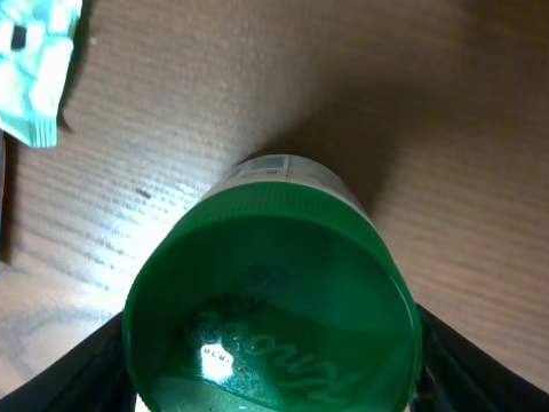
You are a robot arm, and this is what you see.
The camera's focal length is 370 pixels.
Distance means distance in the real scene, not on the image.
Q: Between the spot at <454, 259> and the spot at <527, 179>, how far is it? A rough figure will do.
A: About 4 centimeters
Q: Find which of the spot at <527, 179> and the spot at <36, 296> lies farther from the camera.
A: The spot at <36, 296>
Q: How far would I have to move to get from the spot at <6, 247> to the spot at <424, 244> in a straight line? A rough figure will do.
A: About 19 centimeters
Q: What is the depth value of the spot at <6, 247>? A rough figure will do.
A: About 17 centimeters
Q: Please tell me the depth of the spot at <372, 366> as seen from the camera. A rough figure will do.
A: About 8 centimeters
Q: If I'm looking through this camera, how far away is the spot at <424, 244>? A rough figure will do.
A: About 16 centimeters
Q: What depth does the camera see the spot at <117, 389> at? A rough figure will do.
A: About 8 centimeters
